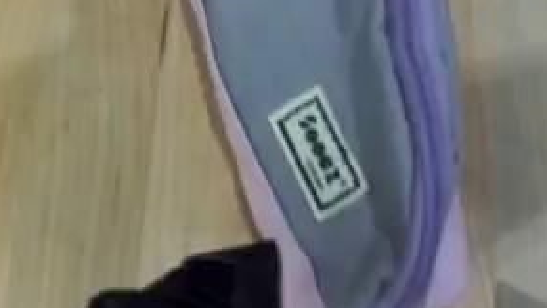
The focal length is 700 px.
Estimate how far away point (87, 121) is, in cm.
27.4
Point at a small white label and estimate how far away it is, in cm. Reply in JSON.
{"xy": [324, 163], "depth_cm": 21.7}
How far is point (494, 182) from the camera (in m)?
0.282
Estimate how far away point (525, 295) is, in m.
0.267
